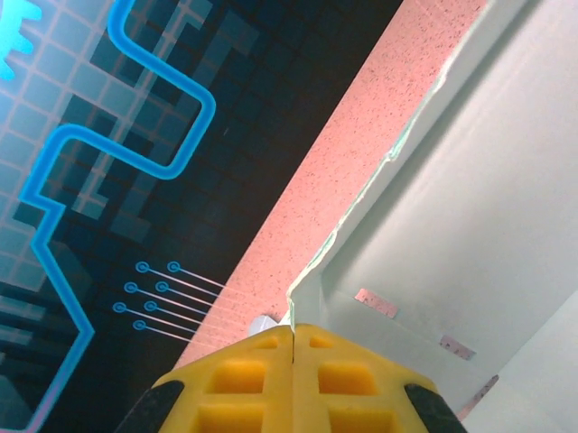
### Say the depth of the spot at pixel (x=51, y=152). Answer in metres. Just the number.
0.422

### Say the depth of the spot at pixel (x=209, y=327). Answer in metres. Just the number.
0.529

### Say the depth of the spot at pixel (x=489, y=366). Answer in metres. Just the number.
0.176

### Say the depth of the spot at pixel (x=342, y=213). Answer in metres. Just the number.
0.379

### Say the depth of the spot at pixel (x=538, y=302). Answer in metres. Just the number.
0.170

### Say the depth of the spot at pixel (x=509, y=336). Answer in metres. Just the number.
0.172

